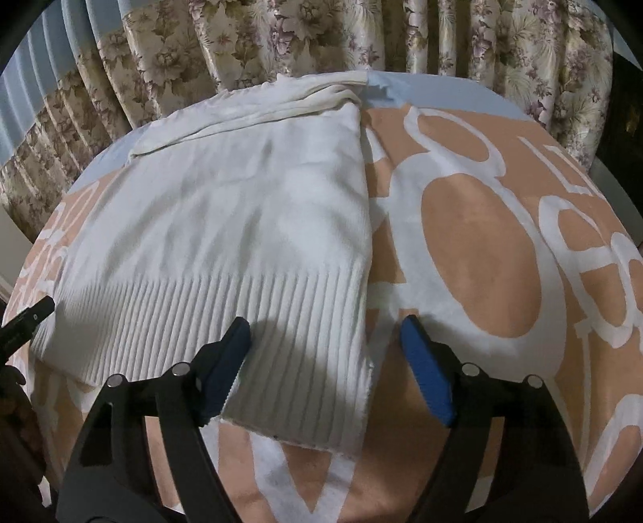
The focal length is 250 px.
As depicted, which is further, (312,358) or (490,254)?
(490,254)

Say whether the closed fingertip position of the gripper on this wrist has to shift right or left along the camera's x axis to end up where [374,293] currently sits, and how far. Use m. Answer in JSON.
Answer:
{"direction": "right", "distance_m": 0.027}

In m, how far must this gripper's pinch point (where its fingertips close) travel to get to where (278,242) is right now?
0.056

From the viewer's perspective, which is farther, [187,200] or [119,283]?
[187,200]

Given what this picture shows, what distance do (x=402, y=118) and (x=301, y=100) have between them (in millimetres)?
135

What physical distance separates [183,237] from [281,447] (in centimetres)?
15.4

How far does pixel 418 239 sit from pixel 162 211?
0.211m

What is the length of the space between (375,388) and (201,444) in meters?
0.079

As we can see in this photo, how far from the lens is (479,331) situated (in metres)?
0.104

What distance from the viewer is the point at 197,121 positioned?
13.30 inches

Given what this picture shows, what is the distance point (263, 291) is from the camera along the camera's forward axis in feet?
0.427

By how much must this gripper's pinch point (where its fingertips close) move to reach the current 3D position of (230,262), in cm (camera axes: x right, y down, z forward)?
(-5.7, -3.3, 1.5)

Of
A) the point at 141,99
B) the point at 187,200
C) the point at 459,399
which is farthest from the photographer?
the point at 141,99

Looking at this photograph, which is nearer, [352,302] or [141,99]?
[352,302]

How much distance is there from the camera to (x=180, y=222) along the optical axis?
0.576 feet

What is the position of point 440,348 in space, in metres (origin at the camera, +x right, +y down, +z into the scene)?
(0.045, 0.035, 0.082)

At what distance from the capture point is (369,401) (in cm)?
9.4

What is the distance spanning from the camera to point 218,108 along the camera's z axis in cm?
35.9

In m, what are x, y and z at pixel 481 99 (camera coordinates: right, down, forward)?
(0.279, -0.277, 0.301)

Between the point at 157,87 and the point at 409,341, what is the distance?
2.841 feet

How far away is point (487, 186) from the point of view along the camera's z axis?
0.160 meters

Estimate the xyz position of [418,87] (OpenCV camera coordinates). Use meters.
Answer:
(0.160, -0.280, 0.319)

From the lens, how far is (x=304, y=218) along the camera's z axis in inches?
5.89

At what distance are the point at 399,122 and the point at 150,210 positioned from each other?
27.7cm

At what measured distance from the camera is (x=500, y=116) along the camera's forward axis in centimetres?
25.5

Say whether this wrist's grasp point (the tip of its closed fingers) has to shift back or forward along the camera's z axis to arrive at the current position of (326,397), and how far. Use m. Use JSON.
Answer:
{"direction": "back", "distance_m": 0.037}

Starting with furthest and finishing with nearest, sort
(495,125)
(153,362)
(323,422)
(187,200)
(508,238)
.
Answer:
(495,125) → (187,200) → (508,238) → (153,362) → (323,422)
